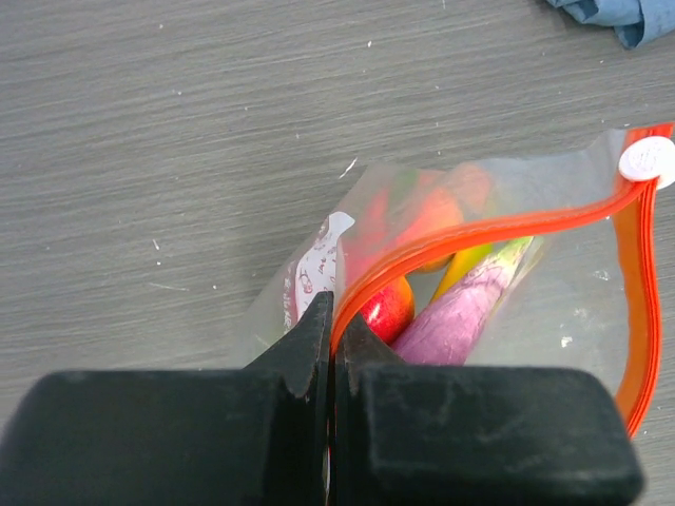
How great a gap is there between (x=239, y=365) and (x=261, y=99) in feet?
0.79

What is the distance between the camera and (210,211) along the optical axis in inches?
14.64

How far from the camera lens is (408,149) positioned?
374mm

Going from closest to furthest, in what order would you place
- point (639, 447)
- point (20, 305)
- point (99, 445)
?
point (99, 445) < point (639, 447) < point (20, 305)

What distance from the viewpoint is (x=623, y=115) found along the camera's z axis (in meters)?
0.37

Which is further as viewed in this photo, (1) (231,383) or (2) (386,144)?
(2) (386,144)

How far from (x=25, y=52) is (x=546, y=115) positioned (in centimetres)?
49.7

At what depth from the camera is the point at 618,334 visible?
0.35 metres

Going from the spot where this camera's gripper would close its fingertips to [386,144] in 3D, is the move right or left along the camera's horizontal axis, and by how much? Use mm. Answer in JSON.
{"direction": "right", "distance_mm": 46}

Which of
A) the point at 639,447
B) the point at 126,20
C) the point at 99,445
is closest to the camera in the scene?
the point at 99,445

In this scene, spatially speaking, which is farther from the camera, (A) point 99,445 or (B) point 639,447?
(B) point 639,447

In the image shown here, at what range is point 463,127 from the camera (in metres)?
0.38

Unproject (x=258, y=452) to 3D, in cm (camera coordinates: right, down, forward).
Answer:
(-0.7, 1.7, 3.6)

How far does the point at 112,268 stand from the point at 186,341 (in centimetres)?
9.5

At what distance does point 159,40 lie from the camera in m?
0.39

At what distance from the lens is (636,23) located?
36.4cm

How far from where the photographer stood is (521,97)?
0.38 m

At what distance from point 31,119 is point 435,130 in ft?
1.24

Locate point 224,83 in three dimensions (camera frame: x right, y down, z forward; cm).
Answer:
(-10.6, -16.0, 38.5)

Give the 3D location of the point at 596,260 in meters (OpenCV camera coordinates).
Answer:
(0.226, 0.005, 0.358)

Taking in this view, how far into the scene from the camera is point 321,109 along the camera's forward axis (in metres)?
0.38

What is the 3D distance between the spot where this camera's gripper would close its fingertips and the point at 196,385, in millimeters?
116

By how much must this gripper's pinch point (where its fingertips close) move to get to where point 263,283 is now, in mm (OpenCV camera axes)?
(-63, 8, 214)

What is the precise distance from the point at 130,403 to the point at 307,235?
0.34 metres

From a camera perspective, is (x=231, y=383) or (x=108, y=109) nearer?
(x=231, y=383)

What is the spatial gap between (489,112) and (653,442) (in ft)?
1.03

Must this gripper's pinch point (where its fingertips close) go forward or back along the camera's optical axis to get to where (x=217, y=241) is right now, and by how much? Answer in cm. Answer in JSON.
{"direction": "forward", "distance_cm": 21.9}
